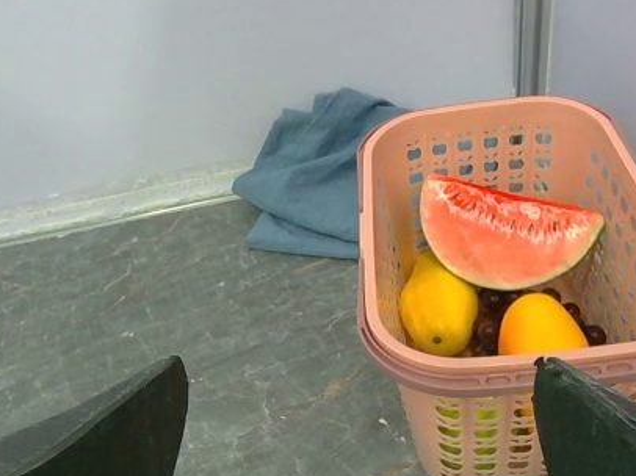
The watermelon wedge sideways from the fingers: how far? Roughly is fine.
=> right 0.11 m
Forward gap along the gripper's axis between gripper tips and the watermelon wedge? Roughly is fine.
=> 0.27 m
to reach the pink basket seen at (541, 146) do the jaws go right?
=> yes
Camera distance of the pink basket? Roughly is fine.
=> 0.52 m
